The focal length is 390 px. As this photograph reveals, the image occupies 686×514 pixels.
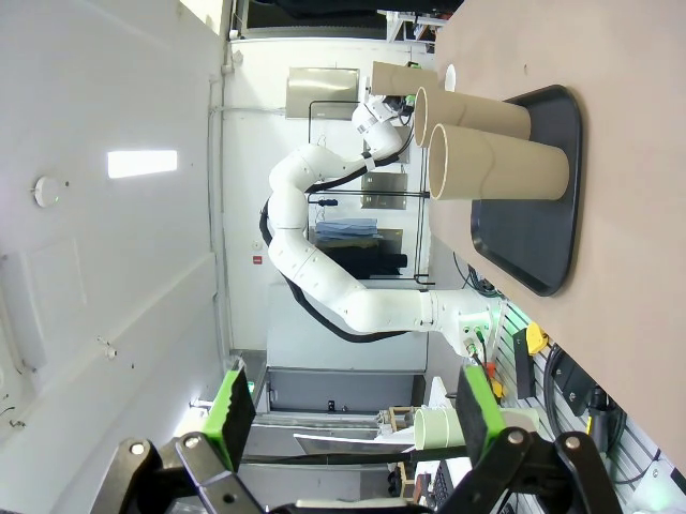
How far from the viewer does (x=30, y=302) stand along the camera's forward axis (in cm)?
149.9

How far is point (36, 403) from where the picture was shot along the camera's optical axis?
1.44 m

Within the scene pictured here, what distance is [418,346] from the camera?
470.2 centimetres

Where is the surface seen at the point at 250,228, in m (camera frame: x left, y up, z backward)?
(1.254, 0.474, -4.802)

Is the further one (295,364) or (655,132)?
(295,364)

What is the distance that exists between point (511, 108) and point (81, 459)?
258.5 cm

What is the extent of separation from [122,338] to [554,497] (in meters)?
2.90

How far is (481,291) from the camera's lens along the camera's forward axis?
961 mm

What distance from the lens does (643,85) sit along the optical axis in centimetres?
25.1

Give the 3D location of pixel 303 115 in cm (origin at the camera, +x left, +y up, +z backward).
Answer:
(56.1, 185.9, -452.8)

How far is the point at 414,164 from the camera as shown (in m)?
4.62

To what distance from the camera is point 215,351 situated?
4.83 m

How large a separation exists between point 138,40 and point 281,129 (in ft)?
7.78

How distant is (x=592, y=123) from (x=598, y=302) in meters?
0.19

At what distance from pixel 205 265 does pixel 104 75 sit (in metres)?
2.61

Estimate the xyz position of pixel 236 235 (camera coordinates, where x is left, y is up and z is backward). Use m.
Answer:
(1.444, 0.396, -4.822)

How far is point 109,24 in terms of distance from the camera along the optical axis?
1907 mm

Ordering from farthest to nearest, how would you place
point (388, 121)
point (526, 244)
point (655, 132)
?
point (388, 121) > point (526, 244) > point (655, 132)

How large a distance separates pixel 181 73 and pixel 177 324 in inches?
97.24

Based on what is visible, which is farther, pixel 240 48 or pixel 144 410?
pixel 240 48

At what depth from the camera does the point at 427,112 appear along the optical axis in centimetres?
46.7

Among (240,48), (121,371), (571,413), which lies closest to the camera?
(571,413)
